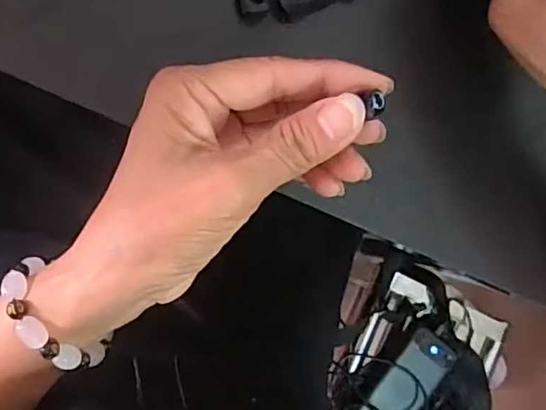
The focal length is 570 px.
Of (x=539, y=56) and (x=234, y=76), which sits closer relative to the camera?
(x=234, y=76)

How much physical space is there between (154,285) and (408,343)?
0.60 meters

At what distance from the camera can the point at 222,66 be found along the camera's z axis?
0.22m

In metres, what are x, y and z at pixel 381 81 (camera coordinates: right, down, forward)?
(0.040, -0.047, 0.224)

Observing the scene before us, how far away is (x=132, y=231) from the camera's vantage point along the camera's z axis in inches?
7.96

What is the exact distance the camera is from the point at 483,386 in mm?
791

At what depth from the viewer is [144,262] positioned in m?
0.20

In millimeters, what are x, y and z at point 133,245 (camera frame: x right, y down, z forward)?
(-51, 14, 202)

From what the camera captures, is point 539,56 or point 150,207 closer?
point 150,207

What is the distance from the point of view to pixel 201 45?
11.14 inches

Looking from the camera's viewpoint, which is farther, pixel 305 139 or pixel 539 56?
pixel 539 56

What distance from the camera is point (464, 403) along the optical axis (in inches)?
30.62

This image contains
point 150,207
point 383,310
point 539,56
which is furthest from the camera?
point 383,310

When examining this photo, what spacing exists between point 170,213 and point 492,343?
72.2 centimetres

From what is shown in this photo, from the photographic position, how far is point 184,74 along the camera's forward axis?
0.22 m

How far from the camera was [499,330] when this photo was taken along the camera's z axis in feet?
2.68

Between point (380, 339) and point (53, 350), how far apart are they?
1.951 ft

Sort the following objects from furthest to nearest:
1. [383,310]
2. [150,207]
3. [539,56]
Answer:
[383,310] > [539,56] > [150,207]

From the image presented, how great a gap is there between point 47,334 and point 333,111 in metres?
0.14

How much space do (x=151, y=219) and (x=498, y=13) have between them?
187 millimetres

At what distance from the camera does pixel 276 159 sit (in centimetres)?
21.0

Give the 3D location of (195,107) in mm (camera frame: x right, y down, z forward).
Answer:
(-31, -38, 216)
